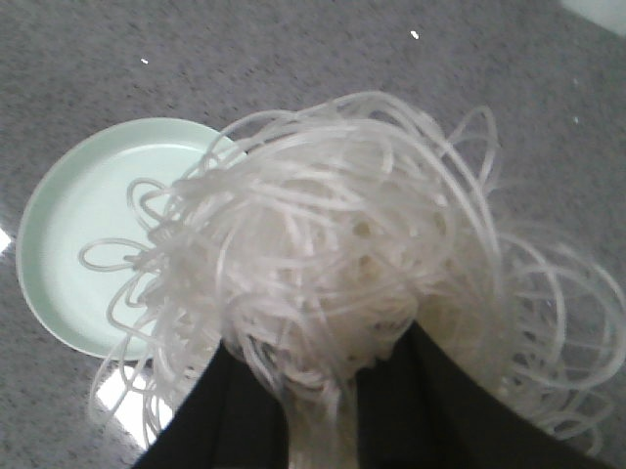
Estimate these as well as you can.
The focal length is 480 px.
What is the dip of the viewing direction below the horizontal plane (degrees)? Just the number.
68
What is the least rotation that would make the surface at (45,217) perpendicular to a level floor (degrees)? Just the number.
41
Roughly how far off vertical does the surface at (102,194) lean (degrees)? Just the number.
88
